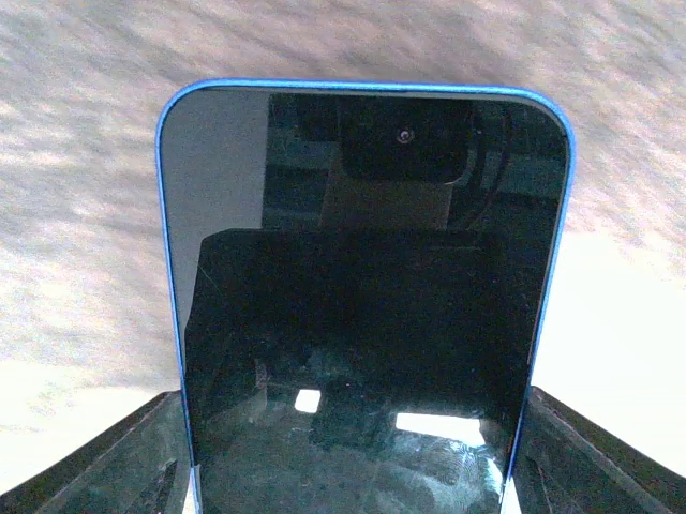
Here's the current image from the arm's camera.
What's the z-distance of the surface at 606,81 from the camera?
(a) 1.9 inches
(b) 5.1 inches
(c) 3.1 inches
c
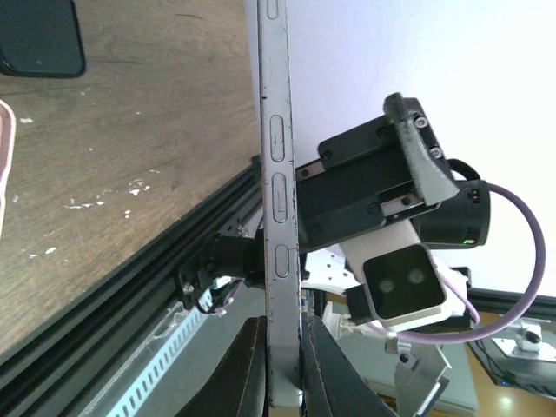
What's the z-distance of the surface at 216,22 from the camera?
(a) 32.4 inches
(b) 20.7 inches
b
